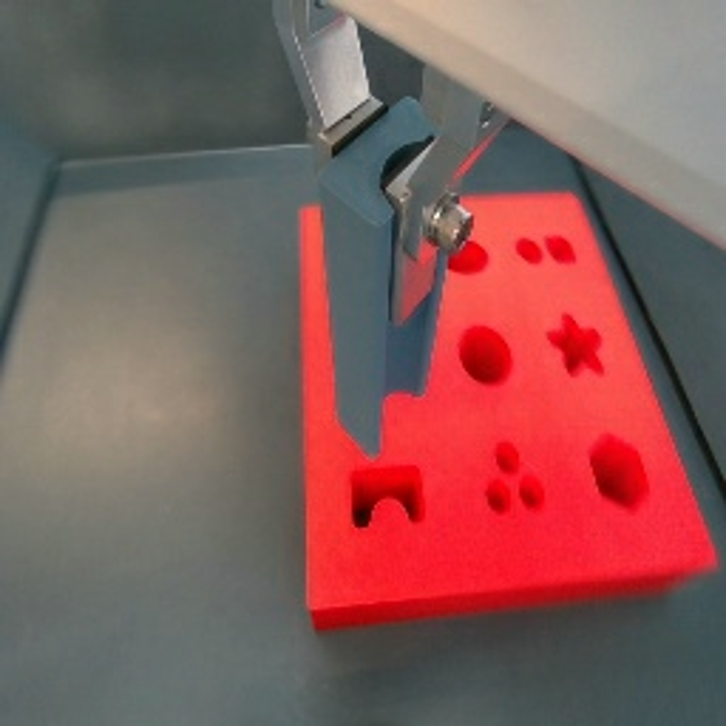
point (395,432) depth:
27.2 cm.
point (43,160) camera distance:
43.4 cm.
point (259,406) depth value:
33.3 cm.
point (574,526) depth value:
25.0 cm.
camera distance difference point (236,426) vs point (514,636):
5.5 cm.
lens-to-point (205,656) distance:
26.3 cm.
measured distance point (259,406) to point (205,656):
12.9 cm.
estimated 3D distance, point (236,426) to point (574,526):
22.7 cm.
